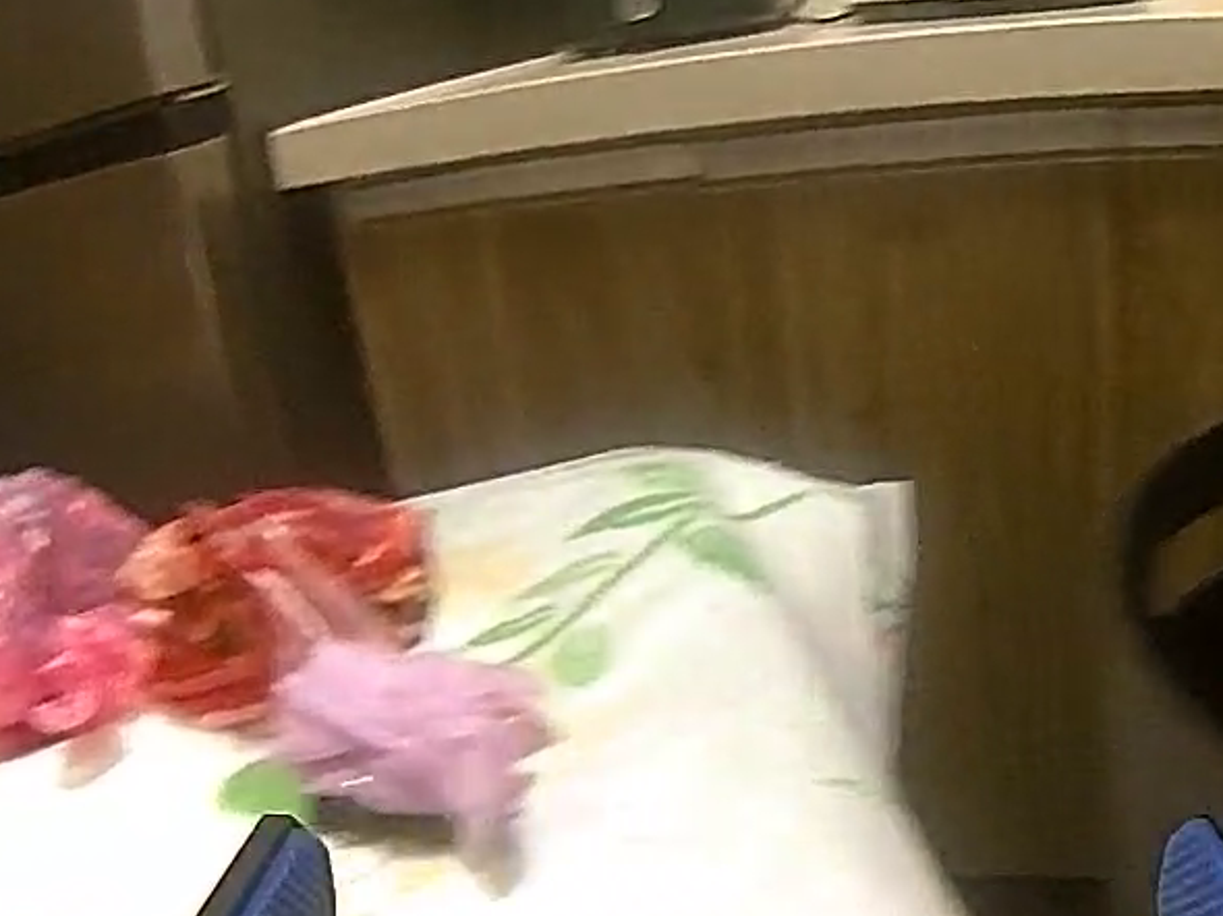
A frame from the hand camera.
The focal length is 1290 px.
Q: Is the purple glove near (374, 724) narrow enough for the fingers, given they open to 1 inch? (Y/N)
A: N
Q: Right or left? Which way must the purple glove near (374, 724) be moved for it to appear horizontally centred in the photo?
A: right
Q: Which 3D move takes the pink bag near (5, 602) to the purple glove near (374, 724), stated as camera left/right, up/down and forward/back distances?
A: right by 5.9 inches, down by 1.0 inches, back by 2.2 inches
